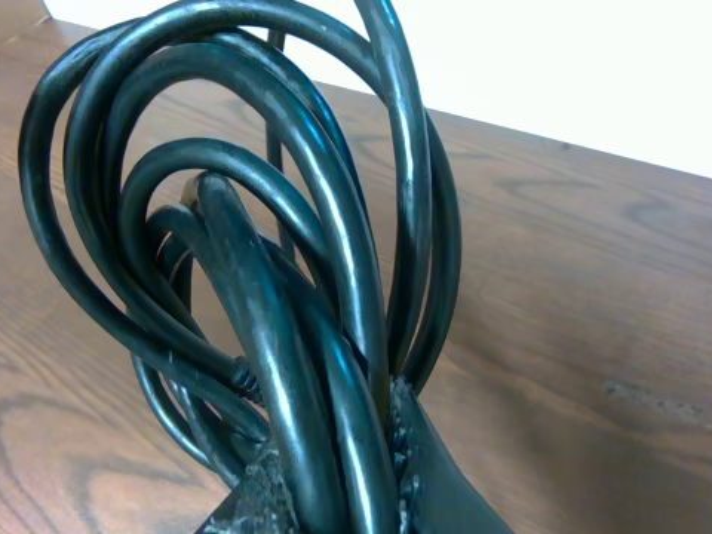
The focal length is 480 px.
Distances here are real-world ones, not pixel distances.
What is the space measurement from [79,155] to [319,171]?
72mm

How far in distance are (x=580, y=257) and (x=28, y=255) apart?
1.994 feet

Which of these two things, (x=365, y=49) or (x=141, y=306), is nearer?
(x=365, y=49)

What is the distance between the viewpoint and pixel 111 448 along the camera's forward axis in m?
0.403

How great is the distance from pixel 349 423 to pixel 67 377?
0.468 metres

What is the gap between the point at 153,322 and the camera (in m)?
0.134

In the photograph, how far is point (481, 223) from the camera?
1.763 feet

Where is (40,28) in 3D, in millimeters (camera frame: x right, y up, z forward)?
(-587, 443, 869)

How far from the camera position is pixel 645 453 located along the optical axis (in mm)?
385

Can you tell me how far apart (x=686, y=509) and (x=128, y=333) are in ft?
1.362

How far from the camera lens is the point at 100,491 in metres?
0.382

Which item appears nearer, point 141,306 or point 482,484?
point 141,306

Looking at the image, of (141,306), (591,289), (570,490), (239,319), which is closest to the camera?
(239,319)

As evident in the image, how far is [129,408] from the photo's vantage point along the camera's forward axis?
1.387ft

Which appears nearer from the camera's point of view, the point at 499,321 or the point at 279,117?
the point at 279,117

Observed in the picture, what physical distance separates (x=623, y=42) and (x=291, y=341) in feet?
1.885

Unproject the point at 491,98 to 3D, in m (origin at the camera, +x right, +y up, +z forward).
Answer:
(0.174, 0.216, 0.619)

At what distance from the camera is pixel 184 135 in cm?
65.9

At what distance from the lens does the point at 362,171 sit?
0.598 meters

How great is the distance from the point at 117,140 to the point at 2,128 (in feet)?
2.458

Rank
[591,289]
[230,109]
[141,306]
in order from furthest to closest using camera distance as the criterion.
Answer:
[230,109] > [591,289] > [141,306]

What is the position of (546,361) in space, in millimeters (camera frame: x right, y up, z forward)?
(170, -84, 435)

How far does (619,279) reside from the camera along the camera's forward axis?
484 mm
